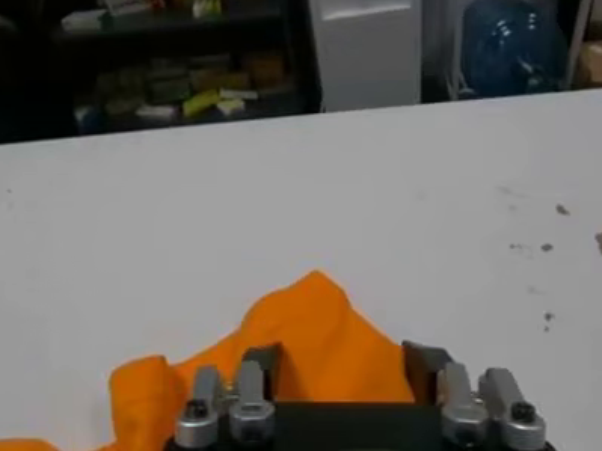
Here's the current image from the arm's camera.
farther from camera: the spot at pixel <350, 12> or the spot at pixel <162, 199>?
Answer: the spot at pixel <350, 12>
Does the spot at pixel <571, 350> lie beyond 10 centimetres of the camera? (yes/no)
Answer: yes
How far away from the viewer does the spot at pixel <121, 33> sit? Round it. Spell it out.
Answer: one hundred fifty-one centimetres
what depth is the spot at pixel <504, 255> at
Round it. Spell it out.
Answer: twenty-six centimetres
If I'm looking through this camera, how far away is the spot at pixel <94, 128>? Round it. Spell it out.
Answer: one hundred seventy-one centimetres
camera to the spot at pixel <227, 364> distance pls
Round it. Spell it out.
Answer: twenty-five centimetres
